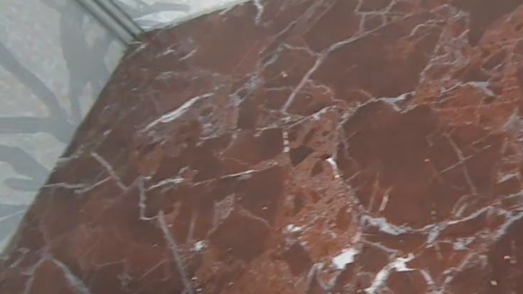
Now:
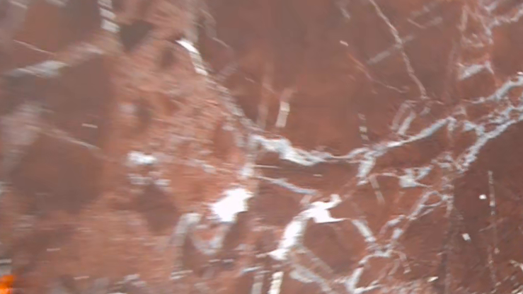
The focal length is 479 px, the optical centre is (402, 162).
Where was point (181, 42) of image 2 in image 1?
[327, 159]
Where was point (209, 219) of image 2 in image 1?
[329, 267]
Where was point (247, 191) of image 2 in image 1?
[355, 250]
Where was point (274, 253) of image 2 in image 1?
[368, 289]
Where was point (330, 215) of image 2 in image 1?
[406, 266]
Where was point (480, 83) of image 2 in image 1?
[512, 185]
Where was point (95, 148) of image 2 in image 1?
[266, 221]
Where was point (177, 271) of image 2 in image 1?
out of view
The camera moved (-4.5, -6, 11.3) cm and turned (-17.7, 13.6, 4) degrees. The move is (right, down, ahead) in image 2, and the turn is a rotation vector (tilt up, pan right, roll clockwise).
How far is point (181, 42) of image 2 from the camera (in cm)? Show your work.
Match in image 1: (327, 159)
Lens distortion: small, but non-square pixels can throw off triangulation
Estimated depth ~ 28.8 cm
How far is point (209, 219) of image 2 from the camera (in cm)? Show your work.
Match in image 1: (329, 267)
Lens distortion: small, but non-square pixels can throw off triangulation
Estimated depth ~ 25.4 cm
